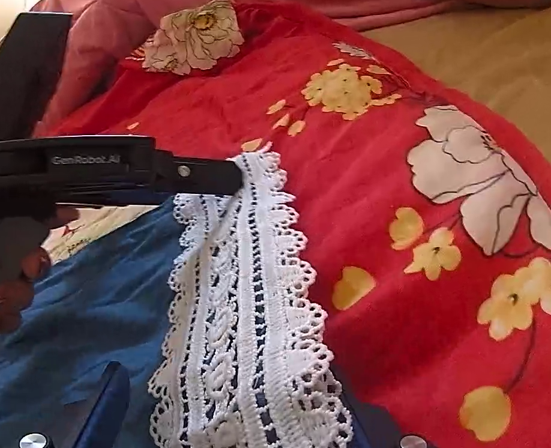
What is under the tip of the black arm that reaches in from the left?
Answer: A strip of white lace
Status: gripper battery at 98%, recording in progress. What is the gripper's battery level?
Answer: The gripper's battery level is 98%.
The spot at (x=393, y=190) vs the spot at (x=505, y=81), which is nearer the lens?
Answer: Looks like the spot at (x=393, y=190).
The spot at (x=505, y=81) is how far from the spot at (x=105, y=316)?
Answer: approx 30.9 cm
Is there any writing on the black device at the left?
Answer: Yes, it has "GenRobot.AI" written on it.
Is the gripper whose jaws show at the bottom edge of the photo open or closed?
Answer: It is open
